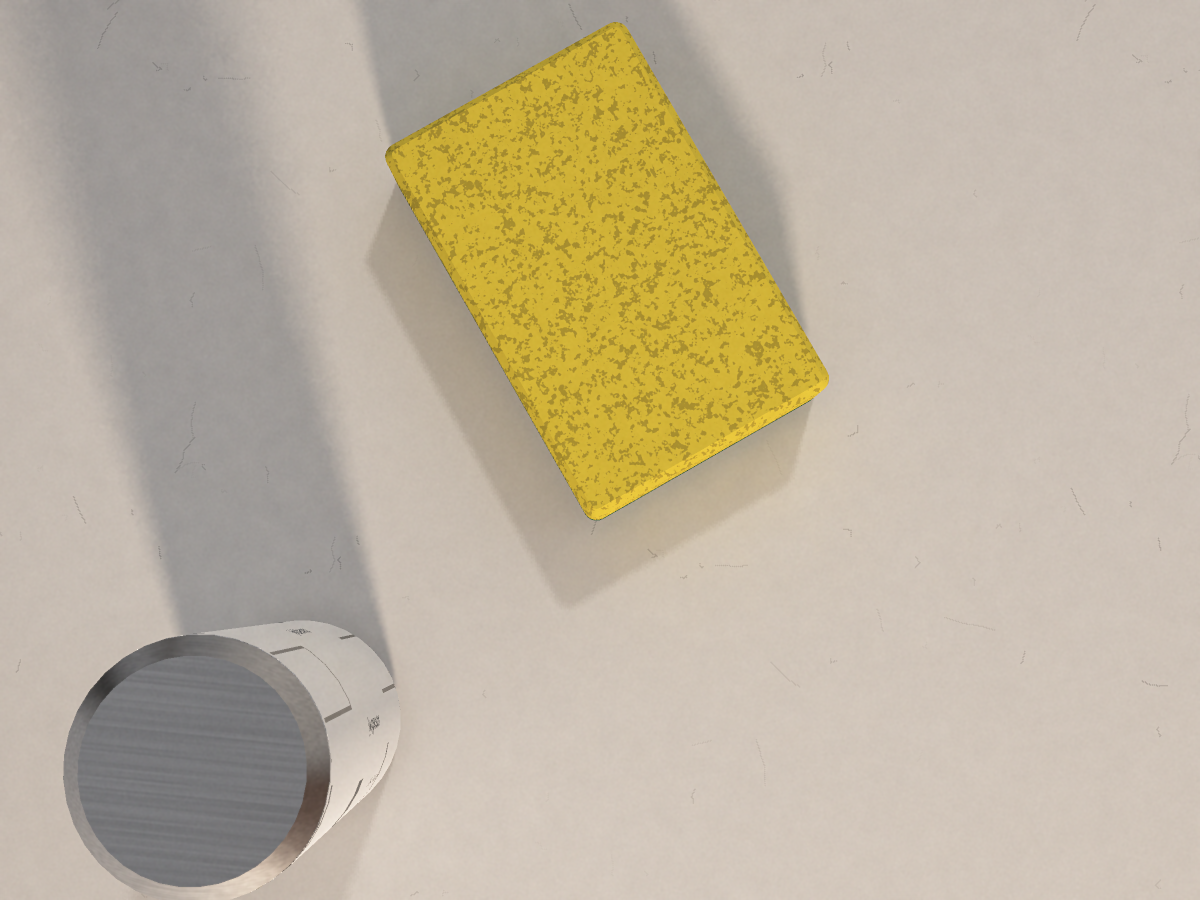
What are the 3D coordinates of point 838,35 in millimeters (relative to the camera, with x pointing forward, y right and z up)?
(497, 66, 115)

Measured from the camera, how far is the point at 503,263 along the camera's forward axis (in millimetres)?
461

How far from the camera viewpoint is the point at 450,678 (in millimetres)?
484

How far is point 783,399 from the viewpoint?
1.506 feet

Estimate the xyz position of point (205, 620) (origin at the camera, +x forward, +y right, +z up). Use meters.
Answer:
(0.485, -0.107, -0.046)

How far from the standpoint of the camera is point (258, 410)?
490mm

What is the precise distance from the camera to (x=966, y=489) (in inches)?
19.22

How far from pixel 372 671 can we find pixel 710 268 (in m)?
0.14

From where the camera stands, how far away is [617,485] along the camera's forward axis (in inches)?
18.00

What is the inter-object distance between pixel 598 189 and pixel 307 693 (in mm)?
169

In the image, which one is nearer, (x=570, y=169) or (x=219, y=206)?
(x=570, y=169)

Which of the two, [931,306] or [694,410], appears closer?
[694,410]

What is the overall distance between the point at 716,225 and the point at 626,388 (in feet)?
0.16

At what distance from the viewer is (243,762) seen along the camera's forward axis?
350 millimetres

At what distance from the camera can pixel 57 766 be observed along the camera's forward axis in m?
0.48

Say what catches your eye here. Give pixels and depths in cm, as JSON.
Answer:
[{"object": "sponge", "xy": [606, 270], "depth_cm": 46.1}]

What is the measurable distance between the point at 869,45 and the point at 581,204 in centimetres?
10.0
